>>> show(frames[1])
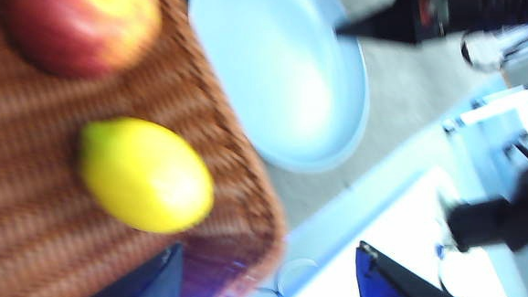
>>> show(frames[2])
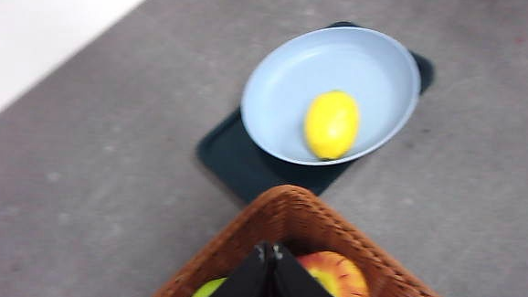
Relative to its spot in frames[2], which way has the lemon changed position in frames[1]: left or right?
left
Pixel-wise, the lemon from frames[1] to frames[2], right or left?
right
